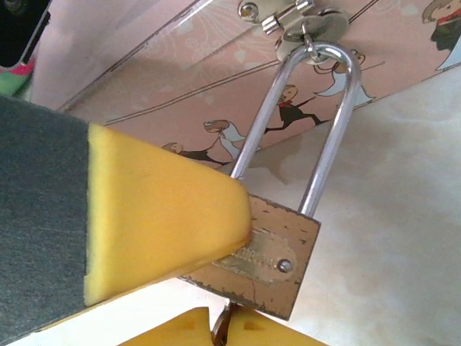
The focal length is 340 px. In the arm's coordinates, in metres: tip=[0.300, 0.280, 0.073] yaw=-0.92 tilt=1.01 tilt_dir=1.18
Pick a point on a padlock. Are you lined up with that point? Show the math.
Padlock: pixel (261, 277)
Spot straight below the gripper: (219, 323)
Error right in the picture ≈ 0.018 m
Error up in the picture ≈ 0.010 m
Picture right, in the arm's axes = (cos(yaw), sin(yaw)) = (cos(-0.92), sin(-0.92)) = (0.606, -0.796)
Picture up, in the arm's axes = (-sin(yaw), cos(yaw)) = (0.796, 0.606)
Move = error right × picture right + error up × picture up = 0.018 × (0.606, -0.796) + 0.010 × (0.796, 0.606) = (0.019, -0.008) m
Goal = tip + move = (0.300, 0.280) + (0.019, -0.008) = (0.319, 0.272) m
Distance to move = √(0.019² + (-0.008)²) = 0.021 m
Lined up (within 0.02 m)? 0.021 ≥ 0.02, so no
